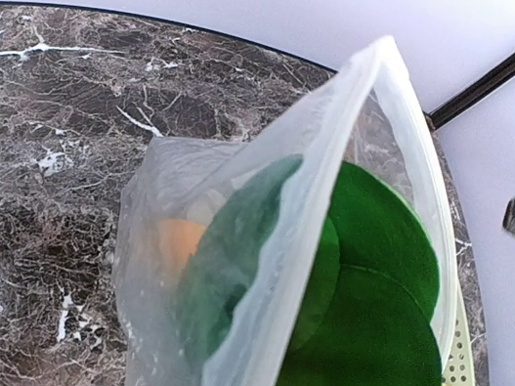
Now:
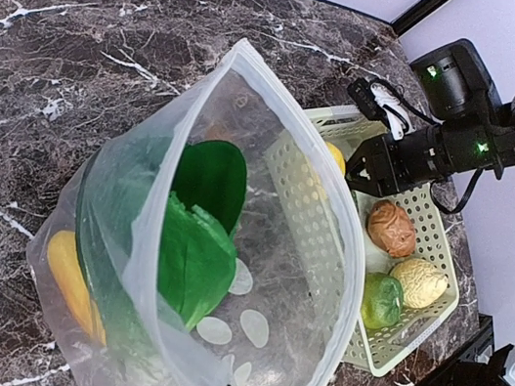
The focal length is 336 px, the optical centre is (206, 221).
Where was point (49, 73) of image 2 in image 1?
[55, 121]
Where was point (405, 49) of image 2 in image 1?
[442, 143]
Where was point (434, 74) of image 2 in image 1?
moved
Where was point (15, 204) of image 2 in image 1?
out of view
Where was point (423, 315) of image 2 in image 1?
out of view
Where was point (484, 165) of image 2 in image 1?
moved
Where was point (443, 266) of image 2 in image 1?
out of view
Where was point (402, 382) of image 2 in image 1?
out of view
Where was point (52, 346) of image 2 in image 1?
out of view
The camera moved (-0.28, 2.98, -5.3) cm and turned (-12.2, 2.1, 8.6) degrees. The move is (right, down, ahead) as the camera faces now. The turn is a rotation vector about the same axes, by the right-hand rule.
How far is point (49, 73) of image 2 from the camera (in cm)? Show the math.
Same point in image 1: (55, 121)
Lens distortion: too large to triangulate
Depth by eye ≈ 32.6 cm
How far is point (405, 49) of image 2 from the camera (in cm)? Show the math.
Same point in image 1: (442, 143)
Lens distortion: too large to triangulate
Depth by eye ≈ 65.2 cm
